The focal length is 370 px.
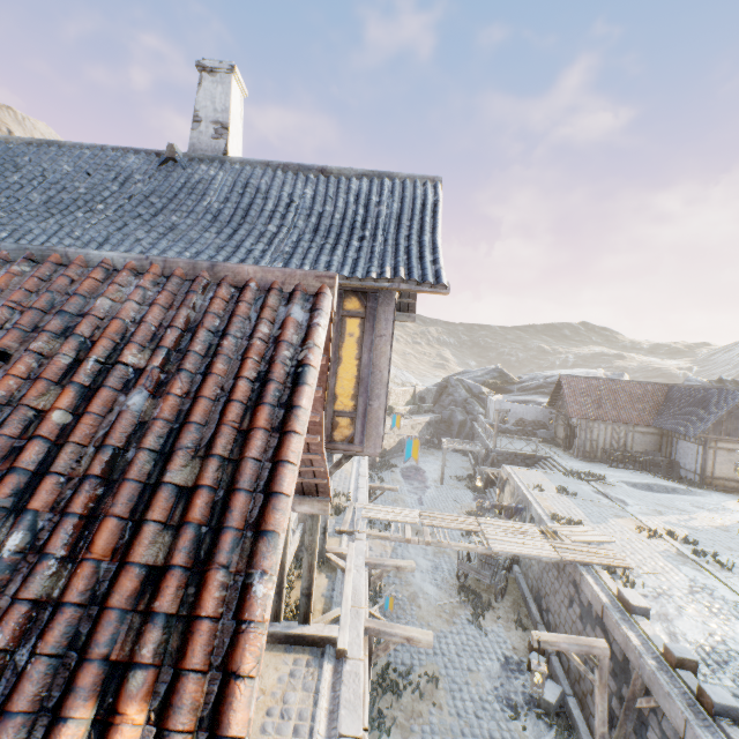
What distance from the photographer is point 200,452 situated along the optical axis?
2.28 metres

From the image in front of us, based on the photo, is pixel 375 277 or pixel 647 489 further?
pixel 647 489

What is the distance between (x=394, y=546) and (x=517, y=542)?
7822mm

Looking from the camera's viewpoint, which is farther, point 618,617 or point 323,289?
point 618,617

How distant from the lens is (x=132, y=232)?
675 cm

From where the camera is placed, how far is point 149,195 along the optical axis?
7.67 m

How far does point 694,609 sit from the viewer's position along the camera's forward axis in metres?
9.62

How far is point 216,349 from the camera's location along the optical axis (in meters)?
2.78

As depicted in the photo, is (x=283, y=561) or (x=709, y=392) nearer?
(x=283, y=561)

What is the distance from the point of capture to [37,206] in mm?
7082

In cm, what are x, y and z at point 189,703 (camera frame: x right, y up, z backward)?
(-75, -140, -155)

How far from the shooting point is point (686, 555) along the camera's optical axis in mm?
12641

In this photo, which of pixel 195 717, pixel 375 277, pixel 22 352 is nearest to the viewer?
pixel 195 717

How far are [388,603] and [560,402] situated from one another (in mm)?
25852

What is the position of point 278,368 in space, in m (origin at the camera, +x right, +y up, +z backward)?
(-0.65, 0.00, -2.67)

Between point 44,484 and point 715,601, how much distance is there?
15.0m

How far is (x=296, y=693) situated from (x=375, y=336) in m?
6.20

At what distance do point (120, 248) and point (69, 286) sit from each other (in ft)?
12.6

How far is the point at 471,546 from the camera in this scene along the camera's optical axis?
11578 mm

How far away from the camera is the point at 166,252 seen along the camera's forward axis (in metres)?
6.21

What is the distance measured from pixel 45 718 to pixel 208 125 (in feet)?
34.4

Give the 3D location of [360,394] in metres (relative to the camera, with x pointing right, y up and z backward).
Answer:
(-0.16, -0.45, -6.64)

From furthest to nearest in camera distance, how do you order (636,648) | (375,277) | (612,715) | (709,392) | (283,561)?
1. (709,392)
2. (612,715)
3. (636,648)
4. (283,561)
5. (375,277)
